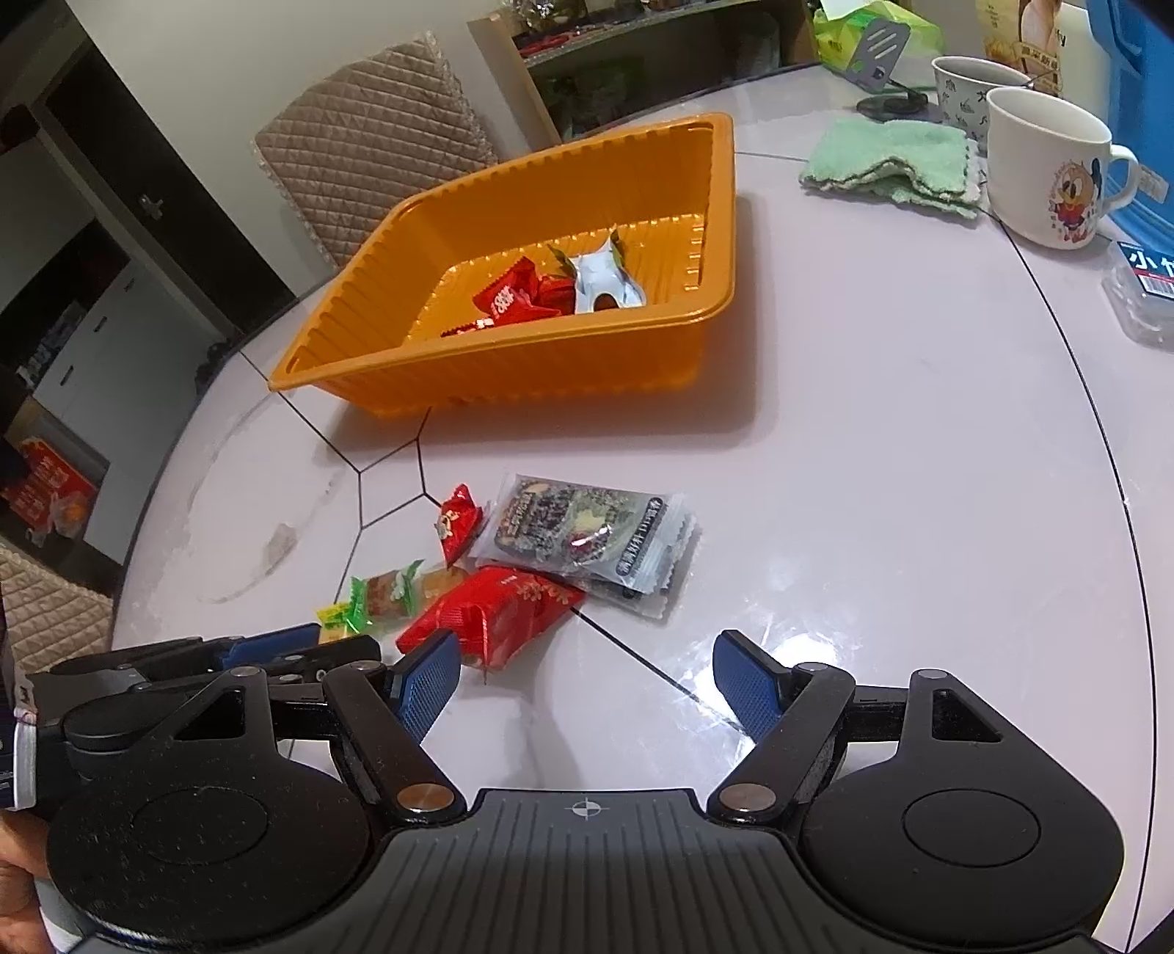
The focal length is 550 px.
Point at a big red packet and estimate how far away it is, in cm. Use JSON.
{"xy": [492, 613], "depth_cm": 18.2}
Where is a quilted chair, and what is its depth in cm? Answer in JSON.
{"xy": [375, 177], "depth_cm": 91.9}
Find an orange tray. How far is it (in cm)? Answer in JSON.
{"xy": [507, 375], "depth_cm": 27.0}
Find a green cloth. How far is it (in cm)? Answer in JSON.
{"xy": [892, 166], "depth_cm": 25.8}
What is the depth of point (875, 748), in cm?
13.9
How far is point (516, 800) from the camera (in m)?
0.057
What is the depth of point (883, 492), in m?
0.198
